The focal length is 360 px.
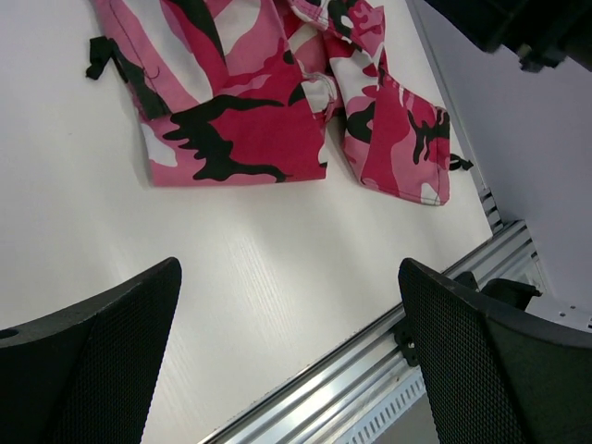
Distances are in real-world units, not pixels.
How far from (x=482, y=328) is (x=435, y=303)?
29 mm

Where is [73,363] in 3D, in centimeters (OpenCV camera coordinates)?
(-4.8, 3.0, 7.8)

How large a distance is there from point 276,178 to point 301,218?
69mm

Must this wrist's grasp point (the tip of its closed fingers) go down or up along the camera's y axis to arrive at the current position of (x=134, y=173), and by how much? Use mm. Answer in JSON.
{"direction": "up", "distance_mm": 74}

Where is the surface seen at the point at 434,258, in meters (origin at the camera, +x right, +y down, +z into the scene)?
(0.228, 0.057, 0.602)

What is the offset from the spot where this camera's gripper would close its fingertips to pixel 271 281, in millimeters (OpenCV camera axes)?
(-29, 54, 307)

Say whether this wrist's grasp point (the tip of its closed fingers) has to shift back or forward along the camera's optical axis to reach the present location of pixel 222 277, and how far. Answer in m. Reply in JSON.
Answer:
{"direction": "forward", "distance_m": 0.278}

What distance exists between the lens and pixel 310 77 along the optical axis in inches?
19.20

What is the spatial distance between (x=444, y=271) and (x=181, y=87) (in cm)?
50.2

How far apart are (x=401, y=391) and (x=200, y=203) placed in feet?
1.298

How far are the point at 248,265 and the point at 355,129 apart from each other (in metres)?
0.229

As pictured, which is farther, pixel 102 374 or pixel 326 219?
pixel 326 219

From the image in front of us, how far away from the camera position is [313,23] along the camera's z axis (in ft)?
1.528

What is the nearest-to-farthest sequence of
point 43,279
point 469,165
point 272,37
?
point 43,279 < point 272,37 < point 469,165

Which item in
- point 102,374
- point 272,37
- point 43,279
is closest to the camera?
point 102,374

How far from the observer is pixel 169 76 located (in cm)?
39.7

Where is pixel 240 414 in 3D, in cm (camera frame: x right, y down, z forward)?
(-6.6, 22.1, 41.7)

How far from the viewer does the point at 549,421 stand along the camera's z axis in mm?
67

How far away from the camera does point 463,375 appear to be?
9.6cm

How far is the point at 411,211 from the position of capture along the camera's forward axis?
0.590 metres

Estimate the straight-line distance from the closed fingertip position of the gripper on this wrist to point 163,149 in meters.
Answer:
0.292

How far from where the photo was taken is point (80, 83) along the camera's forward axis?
38.3cm

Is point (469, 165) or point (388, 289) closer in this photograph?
point (388, 289)

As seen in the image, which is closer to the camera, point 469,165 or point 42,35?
point 42,35

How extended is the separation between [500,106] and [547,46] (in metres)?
0.498

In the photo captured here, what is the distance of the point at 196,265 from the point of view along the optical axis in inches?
16.34

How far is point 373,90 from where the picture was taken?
19.90 inches
